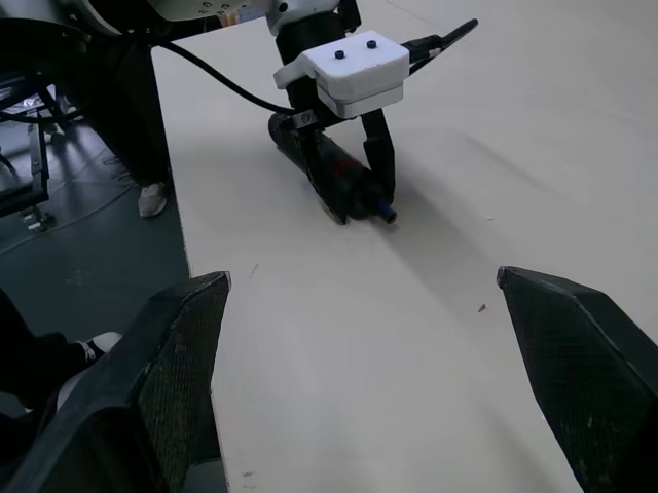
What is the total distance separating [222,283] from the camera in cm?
9.6

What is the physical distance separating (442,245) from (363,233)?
0.056 metres

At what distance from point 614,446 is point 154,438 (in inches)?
2.78

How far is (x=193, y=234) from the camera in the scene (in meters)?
0.319

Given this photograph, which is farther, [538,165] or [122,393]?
[538,165]

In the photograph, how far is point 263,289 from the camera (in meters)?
0.271

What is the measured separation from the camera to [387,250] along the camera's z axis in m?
0.279

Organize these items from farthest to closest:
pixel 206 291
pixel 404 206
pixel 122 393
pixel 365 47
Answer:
pixel 404 206
pixel 365 47
pixel 206 291
pixel 122 393

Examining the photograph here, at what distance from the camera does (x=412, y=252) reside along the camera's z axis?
0.275m

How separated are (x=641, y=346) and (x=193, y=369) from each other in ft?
0.248

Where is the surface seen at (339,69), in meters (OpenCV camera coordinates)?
(0.008, -0.100, 0.222)

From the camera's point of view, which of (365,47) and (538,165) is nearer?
(365,47)

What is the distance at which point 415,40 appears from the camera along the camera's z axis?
0.804 ft

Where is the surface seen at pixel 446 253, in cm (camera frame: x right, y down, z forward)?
(8.2, 0.3, 27.0)

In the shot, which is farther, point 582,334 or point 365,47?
point 365,47

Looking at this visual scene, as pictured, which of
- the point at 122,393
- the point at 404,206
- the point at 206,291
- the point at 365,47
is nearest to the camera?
the point at 122,393

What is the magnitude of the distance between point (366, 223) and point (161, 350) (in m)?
0.246

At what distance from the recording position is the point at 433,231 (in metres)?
0.285

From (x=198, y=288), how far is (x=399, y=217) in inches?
9.16

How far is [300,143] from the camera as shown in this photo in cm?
29.9

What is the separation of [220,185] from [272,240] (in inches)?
3.71

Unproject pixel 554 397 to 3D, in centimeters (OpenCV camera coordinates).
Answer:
(4.4, 2.9, 7.7)

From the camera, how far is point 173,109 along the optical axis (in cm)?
47.4
